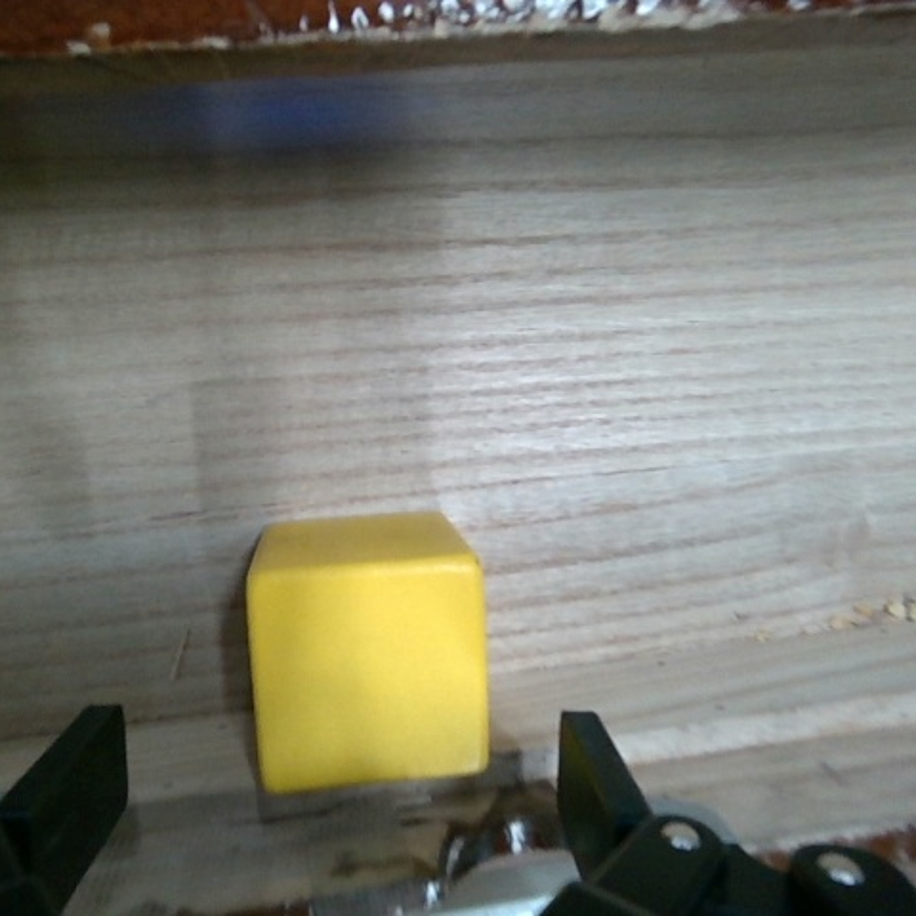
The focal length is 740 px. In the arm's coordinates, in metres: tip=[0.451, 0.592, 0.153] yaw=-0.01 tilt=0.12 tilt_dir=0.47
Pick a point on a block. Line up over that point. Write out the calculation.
Block: at (367, 645)
Going straight down, the gripper lands at: (349, 729)
Error right in the image ~ 0.003 m
Error up in the image ~ 0.024 m
Image right, in the arm's axes = (cos(yaw), sin(yaw)) = (cos(-0.01), sin(-0.01)) = (1.000, -0.010)
Image up, in the arm's axes = (-sin(yaw), cos(yaw)) = (0.010, 1.000)
Move = error right * image right + error up * image up = 0.003 * (1.000, -0.010) + 0.024 * (0.010, 1.000) = (0.003, 0.024) m
Goal = tip + move = (0.451, 0.592) + (0.003, 0.024) = (0.454, 0.616) m
Distance to move = sqrt(0.003**2 + 0.024**2) = 0.024 m
Already lined up (within 0.02 m)? 0.024 >= 0.02, so no
